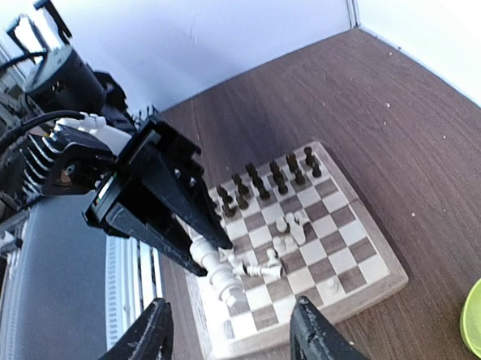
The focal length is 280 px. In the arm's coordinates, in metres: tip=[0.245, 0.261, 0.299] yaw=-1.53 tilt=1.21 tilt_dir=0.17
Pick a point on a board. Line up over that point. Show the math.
Board: pixel (342, 238)
Going straight down, the gripper lands at: (307, 353)
Gap right in the image ≈ 0.072 m
Gap up in the image ≈ 0.142 m
Image right, in the arm's axes = (cos(yaw), sin(yaw)) = (cos(-1.53), sin(-1.53)) = (0.041, -0.999)
Image up, in the arm's axes = (-sin(yaw), cos(yaw)) = (0.999, 0.041)
Move = gap right × image right + gap up × image up = 0.072 × (0.041, -0.999) + 0.142 × (0.999, 0.041) = (0.145, -0.066) m
Goal = tip + move = (0.245, 0.261) + (0.145, -0.066) = (0.390, 0.195) m
Length of the move = √(0.145² + (-0.066)²) = 0.159 m
Already lined up (within 0.02 m)? 0.159 ≥ 0.02, so no
